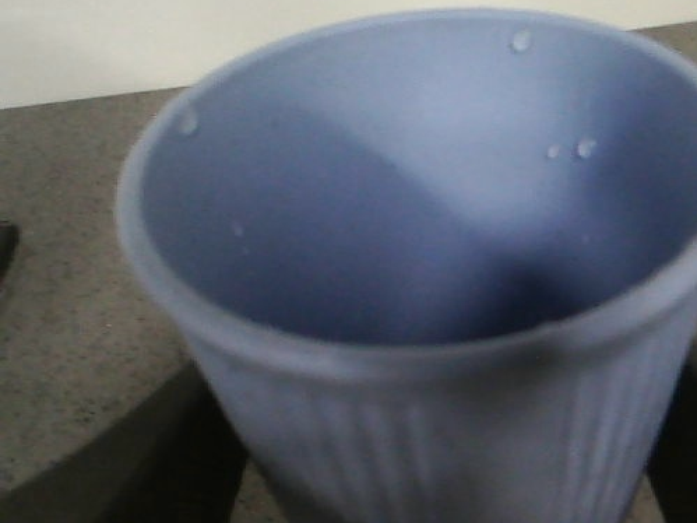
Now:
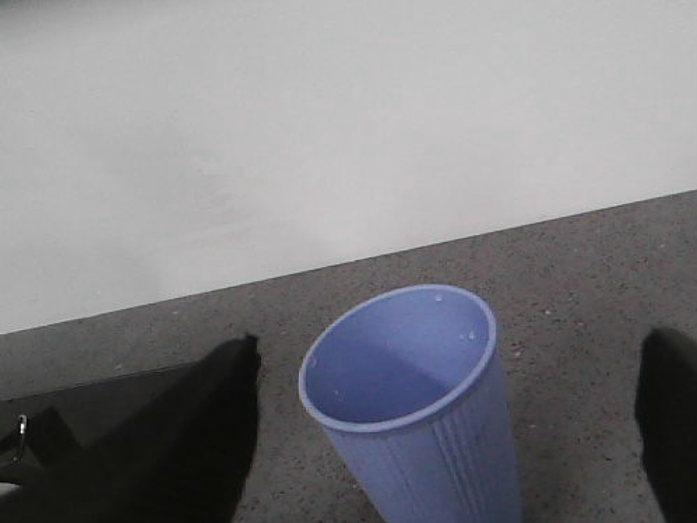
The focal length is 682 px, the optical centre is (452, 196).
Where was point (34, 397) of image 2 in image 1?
out of view
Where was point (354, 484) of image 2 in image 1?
hidden
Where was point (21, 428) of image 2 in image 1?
out of view
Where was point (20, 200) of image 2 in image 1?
out of view
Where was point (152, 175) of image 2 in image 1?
out of view
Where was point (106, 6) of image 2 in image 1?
out of view
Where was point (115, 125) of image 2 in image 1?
out of view
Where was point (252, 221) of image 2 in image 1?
out of view
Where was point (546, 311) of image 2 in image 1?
hidden
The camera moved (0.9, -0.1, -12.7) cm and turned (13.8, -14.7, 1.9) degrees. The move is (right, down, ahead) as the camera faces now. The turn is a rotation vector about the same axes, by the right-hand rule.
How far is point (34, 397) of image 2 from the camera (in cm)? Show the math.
Match in image 1: out of view, so can't triangulate
Depth ~ 52.0 cm
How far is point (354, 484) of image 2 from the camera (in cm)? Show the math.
Match in image 1: hidden, so can't triangulate
Depth ~ 37.2 cm
